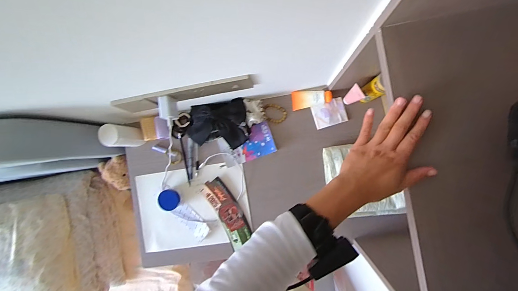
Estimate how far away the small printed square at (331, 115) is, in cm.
75.3
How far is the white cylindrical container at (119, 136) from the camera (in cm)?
73.8
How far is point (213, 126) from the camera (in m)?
0.73
